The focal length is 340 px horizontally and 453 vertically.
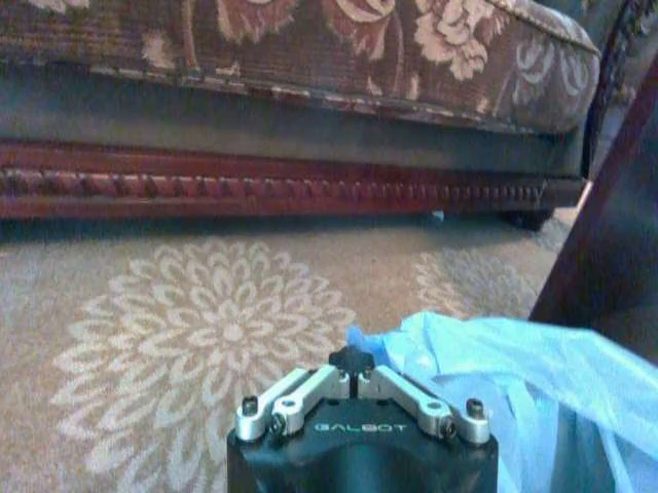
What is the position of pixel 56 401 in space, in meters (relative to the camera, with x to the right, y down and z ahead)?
(-0.331, 0.135, 0.395)

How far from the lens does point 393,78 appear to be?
0.559m

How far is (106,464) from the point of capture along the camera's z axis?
36.1cm

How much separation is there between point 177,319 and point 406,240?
58.4 cm

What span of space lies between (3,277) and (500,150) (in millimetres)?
1057

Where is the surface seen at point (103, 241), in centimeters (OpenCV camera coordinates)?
(-41.8, -1.1, 60.2)

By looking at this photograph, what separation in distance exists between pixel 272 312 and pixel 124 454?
264 mm

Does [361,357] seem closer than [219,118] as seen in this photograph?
Yes

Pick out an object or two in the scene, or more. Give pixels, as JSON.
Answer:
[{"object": "garbage bag", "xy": [504, 375]}]

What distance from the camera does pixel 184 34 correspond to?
0.415 meters

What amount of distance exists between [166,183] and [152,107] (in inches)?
3.58

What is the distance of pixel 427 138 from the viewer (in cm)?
76.9

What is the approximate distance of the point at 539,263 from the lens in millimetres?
1016

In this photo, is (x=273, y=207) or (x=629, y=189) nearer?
(x=629, y=189)

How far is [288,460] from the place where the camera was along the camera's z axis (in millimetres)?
112

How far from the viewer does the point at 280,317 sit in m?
0.581

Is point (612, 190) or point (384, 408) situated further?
point (612, 190)

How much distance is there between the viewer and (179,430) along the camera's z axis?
0.405 meters
